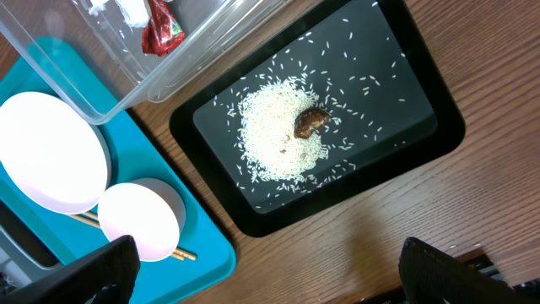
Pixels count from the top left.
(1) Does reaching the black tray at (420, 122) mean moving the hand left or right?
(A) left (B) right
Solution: B
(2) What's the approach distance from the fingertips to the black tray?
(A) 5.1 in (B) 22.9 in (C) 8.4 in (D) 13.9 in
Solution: C
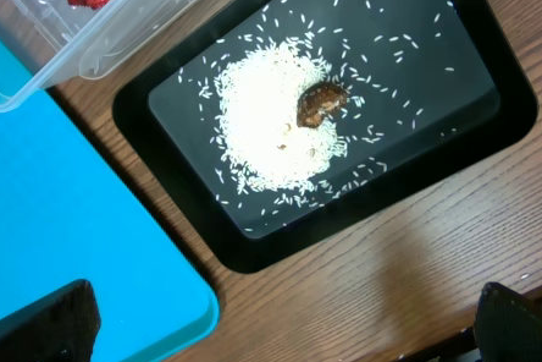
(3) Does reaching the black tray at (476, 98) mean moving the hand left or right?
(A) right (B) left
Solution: A
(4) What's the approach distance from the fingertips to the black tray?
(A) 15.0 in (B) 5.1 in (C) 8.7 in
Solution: C
